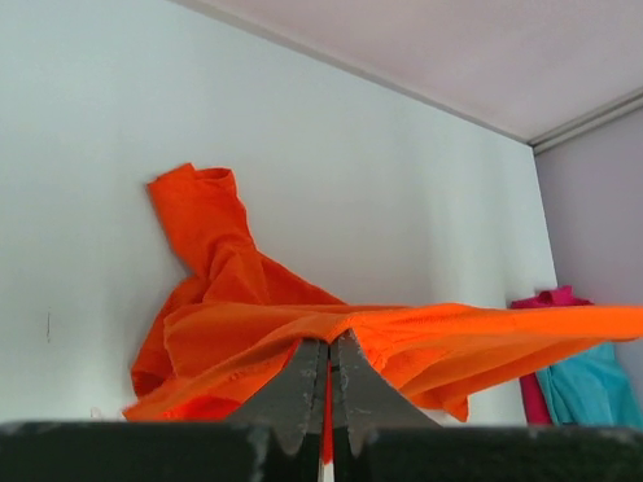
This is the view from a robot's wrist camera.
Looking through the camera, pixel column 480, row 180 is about 902 mm away.
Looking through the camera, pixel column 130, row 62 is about 566 mm away.
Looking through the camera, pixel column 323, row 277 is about 630 mm away.
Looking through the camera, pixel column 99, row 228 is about 489 mm away.
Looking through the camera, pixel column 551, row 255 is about 979 mm away.
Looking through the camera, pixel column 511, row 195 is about 950 mm away.
